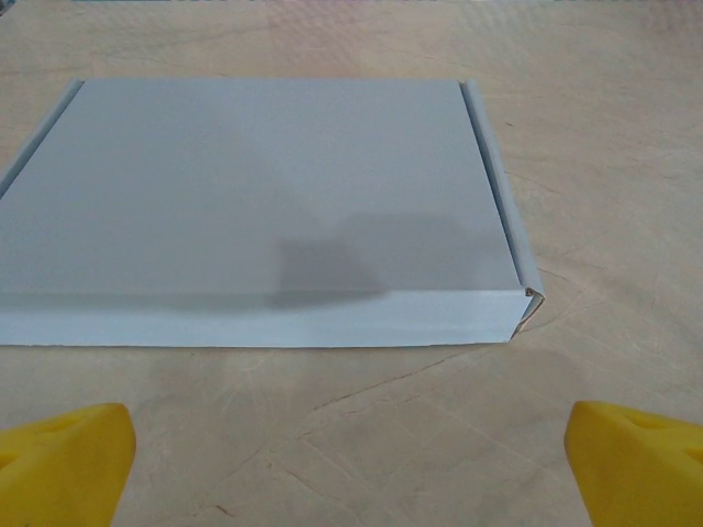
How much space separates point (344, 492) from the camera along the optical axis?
0.430ft

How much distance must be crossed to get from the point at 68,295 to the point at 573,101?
0.285 metres

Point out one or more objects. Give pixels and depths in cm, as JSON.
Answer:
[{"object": "paper box", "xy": [253, 198], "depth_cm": 16.5}]

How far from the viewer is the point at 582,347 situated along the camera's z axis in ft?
0.529

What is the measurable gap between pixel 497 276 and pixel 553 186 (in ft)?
0.331

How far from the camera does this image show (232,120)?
0.196 m

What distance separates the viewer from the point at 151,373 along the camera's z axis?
0.507 feet

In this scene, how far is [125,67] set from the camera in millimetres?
288

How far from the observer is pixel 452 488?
13.2 cm

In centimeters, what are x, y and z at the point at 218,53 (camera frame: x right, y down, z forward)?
(-8.9, -14.9, 30.0)

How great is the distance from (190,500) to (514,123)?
0.243 metres

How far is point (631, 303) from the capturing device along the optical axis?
0.568 ft

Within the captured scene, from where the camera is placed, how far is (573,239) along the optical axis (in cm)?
19.4

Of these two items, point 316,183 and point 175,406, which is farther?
point 316,183

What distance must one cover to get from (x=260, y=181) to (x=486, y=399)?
0.116 m

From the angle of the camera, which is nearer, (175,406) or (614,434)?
(614,434)

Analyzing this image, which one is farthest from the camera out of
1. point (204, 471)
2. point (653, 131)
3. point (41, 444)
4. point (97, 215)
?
point (653, 131)

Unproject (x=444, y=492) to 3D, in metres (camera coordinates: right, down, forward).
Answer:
(0.030, 0.070, 0.131)
